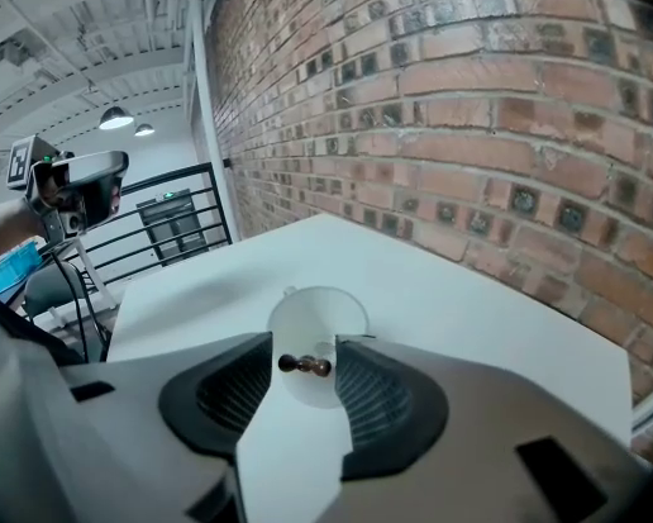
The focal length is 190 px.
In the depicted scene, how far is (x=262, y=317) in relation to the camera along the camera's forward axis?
271mm

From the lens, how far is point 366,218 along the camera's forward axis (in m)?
0.505

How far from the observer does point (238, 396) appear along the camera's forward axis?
0.252 feet

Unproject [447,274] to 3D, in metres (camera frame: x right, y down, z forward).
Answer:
(0.224, 0.027, 0.330)

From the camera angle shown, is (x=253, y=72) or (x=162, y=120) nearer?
(x=253, y=72)

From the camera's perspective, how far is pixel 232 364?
7.1 cm

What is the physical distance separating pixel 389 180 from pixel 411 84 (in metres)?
0.204

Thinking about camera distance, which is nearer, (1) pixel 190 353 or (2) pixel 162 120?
(1) pixel 190 353

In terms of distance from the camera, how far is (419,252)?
39.5 cm

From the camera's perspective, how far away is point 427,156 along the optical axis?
311mm

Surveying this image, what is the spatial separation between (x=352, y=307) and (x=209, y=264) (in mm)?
374

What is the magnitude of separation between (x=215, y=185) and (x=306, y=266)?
61.73 inches

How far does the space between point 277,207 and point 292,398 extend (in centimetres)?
91.0

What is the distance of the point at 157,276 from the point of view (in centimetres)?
35.3

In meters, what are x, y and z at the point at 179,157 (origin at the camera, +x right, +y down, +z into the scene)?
(-3.943, -2.751, 3.754)

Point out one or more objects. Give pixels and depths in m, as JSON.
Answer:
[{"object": "white table", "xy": [441, 286], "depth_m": 0.305}, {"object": "small white cup", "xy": [318, 314], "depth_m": 0.173}]

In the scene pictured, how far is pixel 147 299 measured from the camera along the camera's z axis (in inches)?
11.38
